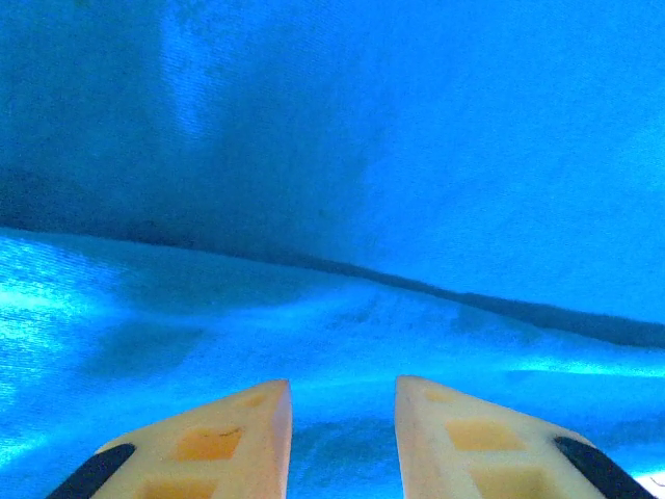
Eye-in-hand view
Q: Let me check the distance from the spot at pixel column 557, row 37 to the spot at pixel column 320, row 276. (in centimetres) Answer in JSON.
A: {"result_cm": 9.8}
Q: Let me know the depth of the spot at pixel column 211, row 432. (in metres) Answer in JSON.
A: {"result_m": 0.072}
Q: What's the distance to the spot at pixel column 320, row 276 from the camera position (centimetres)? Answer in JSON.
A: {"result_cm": 11.6}
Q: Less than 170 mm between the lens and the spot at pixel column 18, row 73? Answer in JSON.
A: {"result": true}
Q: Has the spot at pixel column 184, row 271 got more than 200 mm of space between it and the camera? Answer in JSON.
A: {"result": false}
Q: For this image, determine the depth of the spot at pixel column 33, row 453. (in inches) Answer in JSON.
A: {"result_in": 4.2}
